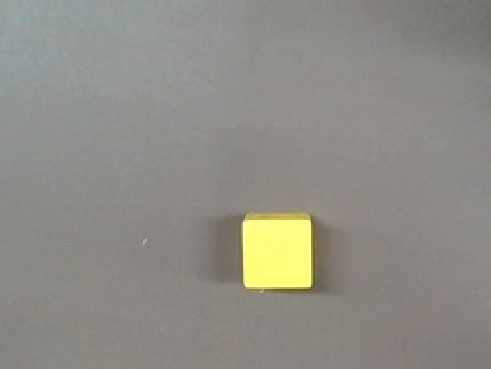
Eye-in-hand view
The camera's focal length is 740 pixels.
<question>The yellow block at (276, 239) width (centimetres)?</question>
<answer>4.9 centimeters</answer>
